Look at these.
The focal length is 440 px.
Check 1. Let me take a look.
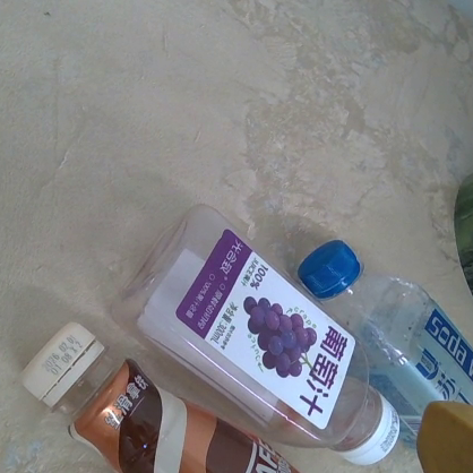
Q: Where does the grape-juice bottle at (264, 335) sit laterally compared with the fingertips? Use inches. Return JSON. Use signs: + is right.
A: {"right_in": 1.3}
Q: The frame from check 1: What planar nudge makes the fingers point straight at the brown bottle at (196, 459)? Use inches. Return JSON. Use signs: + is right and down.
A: {"right_in": 0.0, "down_in": 2.6}
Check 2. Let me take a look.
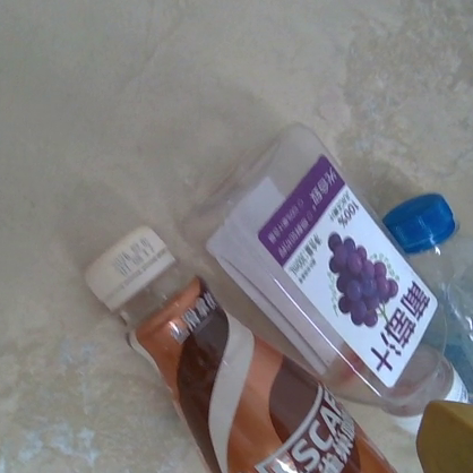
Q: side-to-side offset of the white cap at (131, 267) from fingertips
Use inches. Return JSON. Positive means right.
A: {"right_in": -0.9}
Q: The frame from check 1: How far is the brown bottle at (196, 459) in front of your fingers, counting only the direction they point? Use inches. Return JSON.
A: {"result_in": 1.9}
